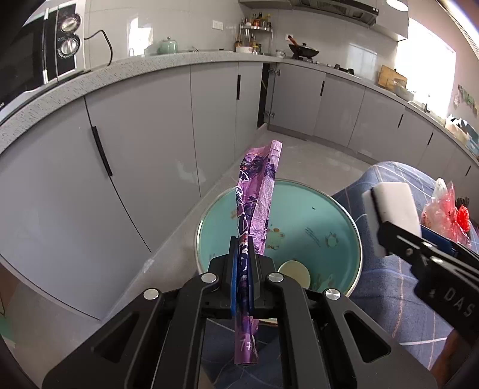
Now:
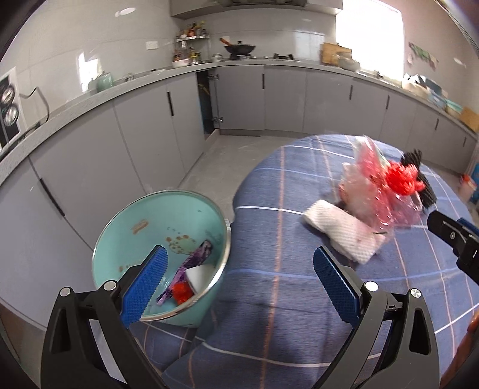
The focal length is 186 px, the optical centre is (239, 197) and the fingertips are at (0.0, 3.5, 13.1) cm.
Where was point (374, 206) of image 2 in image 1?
[448, 235]
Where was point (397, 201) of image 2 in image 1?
[460, 234]
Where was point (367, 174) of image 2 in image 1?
[446, 210]
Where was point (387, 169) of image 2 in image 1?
[457, 209]
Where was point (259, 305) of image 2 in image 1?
[395, 298]
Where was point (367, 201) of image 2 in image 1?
[444, 230]
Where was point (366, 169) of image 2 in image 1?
[446, 206]
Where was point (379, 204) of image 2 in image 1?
[452, 235]
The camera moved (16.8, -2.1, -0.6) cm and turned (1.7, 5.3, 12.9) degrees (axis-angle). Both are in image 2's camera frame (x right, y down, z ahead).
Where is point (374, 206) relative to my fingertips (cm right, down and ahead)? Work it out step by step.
In image 1: (448, 235)
Lens distortion: too large to triangulate
Estimated depth ~ 16.4 cm
Right of the camera ~ 14.8 cm
Down from the camera ~ 1.0 cm
From the fingertips = (right, down, depth) - fingertips = (14.8, 1.0, 16.4) - (0.0, 3.5, 13.1) = (14.8, -2.5, 3.3) cm
Between the fingers? no
